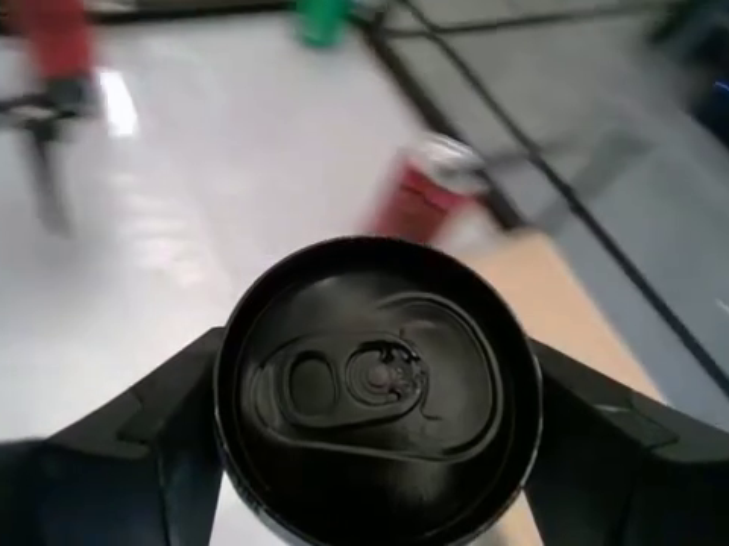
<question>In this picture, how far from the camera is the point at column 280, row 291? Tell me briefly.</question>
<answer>88 mm or so.</answer>
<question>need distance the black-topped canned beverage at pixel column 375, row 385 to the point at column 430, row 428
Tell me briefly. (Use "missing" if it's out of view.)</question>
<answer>That's roughly 11 mm.</answer>
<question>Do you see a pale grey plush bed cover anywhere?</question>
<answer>No</answer>
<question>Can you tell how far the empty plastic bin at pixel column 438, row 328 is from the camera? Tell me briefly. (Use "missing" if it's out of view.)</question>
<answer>missing</answer>
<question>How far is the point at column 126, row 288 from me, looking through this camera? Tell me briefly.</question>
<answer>I'd estimate 384 mm.</answer>
